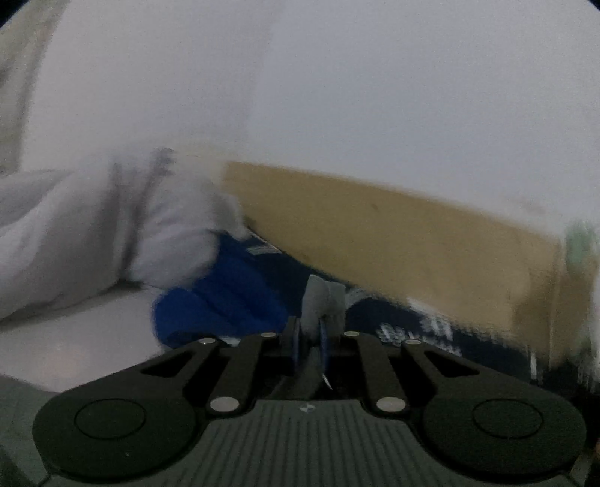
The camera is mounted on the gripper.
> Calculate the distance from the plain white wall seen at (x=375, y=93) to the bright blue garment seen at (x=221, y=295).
29.9 in
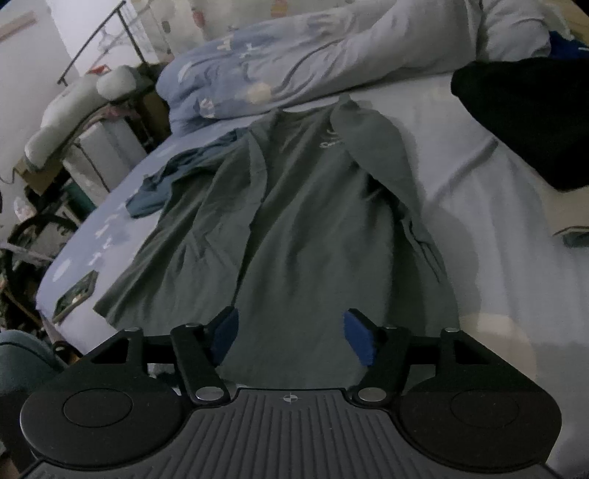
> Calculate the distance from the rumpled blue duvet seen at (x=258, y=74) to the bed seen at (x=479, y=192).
28.1 in
